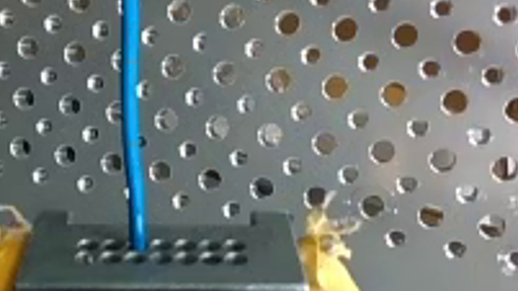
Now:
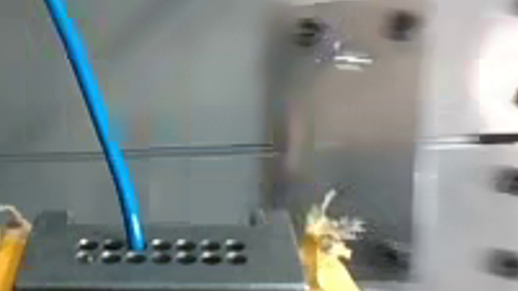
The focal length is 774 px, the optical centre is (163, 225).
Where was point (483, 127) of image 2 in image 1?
out of view
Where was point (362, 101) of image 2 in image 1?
out of view
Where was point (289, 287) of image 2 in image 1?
moved
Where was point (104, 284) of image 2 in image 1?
moved
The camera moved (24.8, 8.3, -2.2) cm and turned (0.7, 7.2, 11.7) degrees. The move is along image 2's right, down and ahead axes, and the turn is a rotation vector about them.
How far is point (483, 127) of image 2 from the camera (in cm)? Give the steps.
In image 1: out of view, so can't triangulate
Depth ≈ 28.7 cm
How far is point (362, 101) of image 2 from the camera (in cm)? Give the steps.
In image 1: out of view, so can't triangulate
Depth ≈ 28.3 cm
